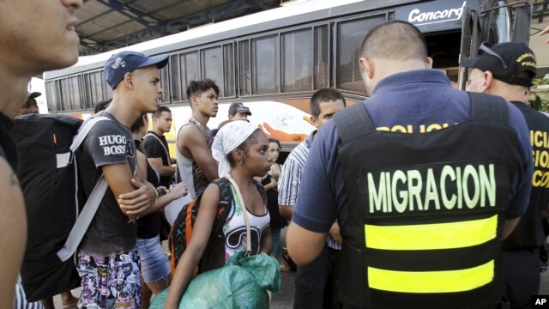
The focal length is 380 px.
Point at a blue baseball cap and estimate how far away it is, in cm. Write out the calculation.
Position in the image: (129, 64)
Edge pixels: (105, 71), (167, 55)
Size in the image = √((167 - 105)² + (71 - 55)²) = 64 px
True size ≈ 26.9 cm
Distance from the camera = focal length × true size / size in the image = 380 × 26.9 / 64 = 159.7 cm
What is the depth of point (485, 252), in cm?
101.3
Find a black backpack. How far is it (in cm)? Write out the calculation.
Position in the image: (47, 200)
Edge pixels: (47, 114), (49, 296)
Size in the image = √((49 - 47)² + (296 - 114)²) = 182 px
True size ≈ 64.8 cm
Distance from the camera = focal length × true size / size in the image = 380 × 64.8 / 182 = 135.3 cm
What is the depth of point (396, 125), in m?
1.00
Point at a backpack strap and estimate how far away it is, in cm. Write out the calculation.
Position in the image: (90, 200)
Edge pixels: (68, 258), (93, 118)
Size in the image = √((93 - 68)² + (258 - 118)²) = 142 px
True size ≈ 51.8 cm
Distance from the camera = focal length × true size / size in the image = 380 × 51.8 / 142 = 138.6 cm
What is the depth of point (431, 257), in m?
0.99
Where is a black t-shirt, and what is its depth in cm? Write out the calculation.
Position in the image: (90, 172)
Edge pixels: (105, 112), (107, 256)
Size in the image = √((107 - 105)² + (256 - 112)²) = 144 px
True size ≈ 52.8 cm
Distance from the camera = focal length × true size / size in the image = 380 × 52.8 / 144 = 139.3 cm
